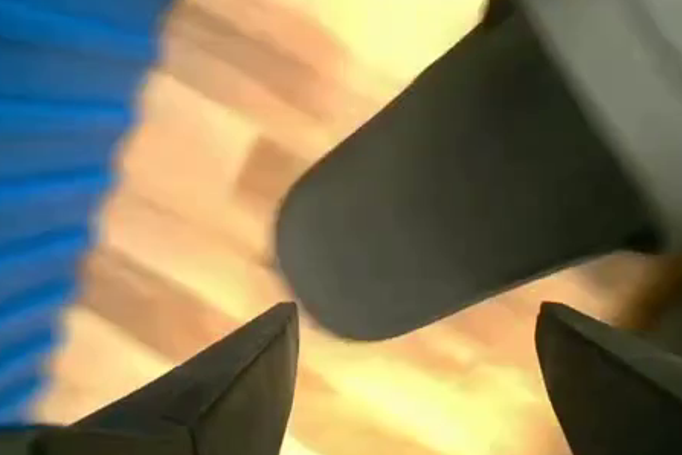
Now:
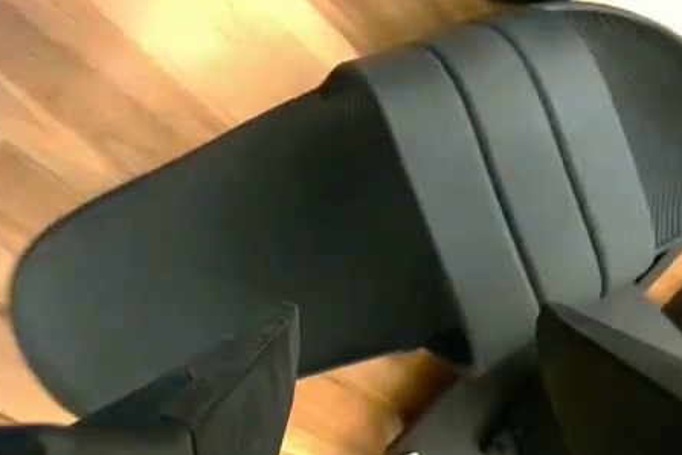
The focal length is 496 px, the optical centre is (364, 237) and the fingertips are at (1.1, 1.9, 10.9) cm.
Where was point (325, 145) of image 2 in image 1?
[501, 78]
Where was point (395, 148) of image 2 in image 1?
[555, 50]
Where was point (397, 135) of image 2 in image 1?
[556, 33]
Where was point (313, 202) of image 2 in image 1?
[497, 132]
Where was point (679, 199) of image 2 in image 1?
out of view
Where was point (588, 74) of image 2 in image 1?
out of view
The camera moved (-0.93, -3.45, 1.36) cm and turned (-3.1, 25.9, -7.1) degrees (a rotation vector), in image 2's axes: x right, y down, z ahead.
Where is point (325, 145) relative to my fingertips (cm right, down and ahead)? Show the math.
Same point in image 1: (501, 78)
Lens distortion: small
With the camera's turn undone = (501, 78) rotated by (3.1, -25.9, 7.1) degrees = (294, 57)
Disparity in y = 57 - 145 = -88 px
Pixels from centre = 57 - 237 = -180 px
Depth = (focal length * move down - pixels from centre * move ahead) / disparity = (496 * (-3.45) - (-180) * 1.36) / (-88) = (-1711.2 - (-244.8)) / (-88) = -1466.4 / (-88) = 16.7 cm
Right of the camera = (x - centre x) * depth / focal length = (325 - 364) * 16.7 / 496 = -1.3 cm
Down from the camera = (y - centre y) * depth / focal length = (145 - 237) * 16.7 / 496 = -3.1 cm
Offset = (right, down, depth) - fingertips = (-1.3, -3.1, 16.7) - (1.1, 1.9, 10.9) = (-2.4, -5.0, 5.8) cm
Would closing now pinch that exact spot? no
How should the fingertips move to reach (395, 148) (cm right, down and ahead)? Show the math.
Same point in image 1: (555, 50)
Lens distortion: small
With the camera's turn undone = (555, 50) rotated by (3.1, -25.9, 7.1) degrees = (346, 44)
Disparity in y = 44 - 148 = -104 px
Pixels from centre = 44 - 237 = -193 px
Depth = (focal length * move down - pixels from centre * move ahead) / disparity = (496 * (-3.45) - (-193) * 1.36) / (-104) = (-1711.2 - (-262.48)) / (-104) = -1448.72 / (-104) = 13.9 cm
Right of the camera = (x - centre x) * depth / focal length = (395 - 364) * 13.9 / 496 = 0.9 cm
Down from the camera = (y - centre y) * depth / focal length = (148 - 237) * 13.9 / 496 = -2.5 cm
Offset = (right, down, depth) - fingertips = (0.9, -2.5, 13.9) - (1.1, 1.9, 10.9) = (-0.2, -4.4, 3.0) cm
Would closing now pinch that exact spot? no
